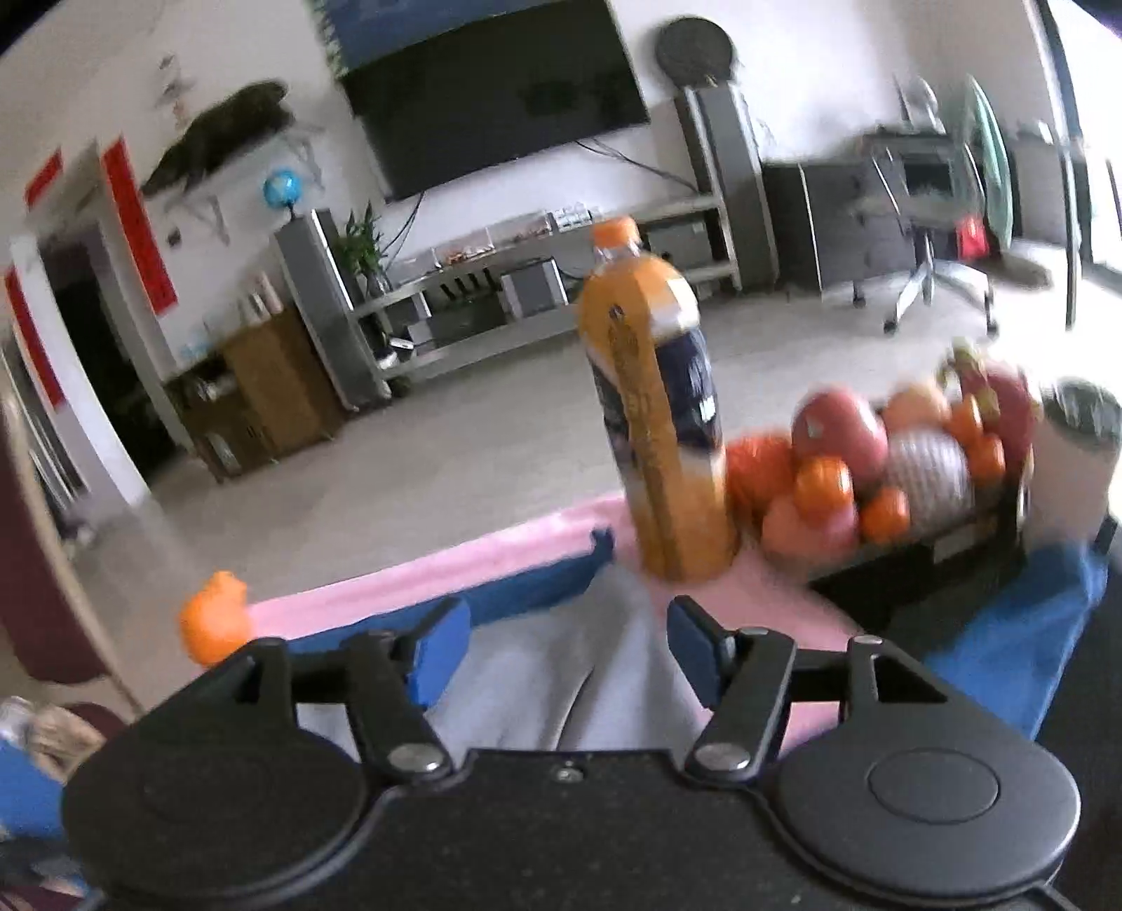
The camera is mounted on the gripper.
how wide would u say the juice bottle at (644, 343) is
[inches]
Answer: 3.2 in
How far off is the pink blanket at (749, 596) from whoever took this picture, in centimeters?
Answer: 39.7 cm
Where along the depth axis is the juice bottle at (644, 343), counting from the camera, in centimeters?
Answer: 32.3 cm
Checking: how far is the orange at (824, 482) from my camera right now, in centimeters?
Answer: 35.1 cm
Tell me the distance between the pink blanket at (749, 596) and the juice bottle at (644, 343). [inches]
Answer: 8.6 in
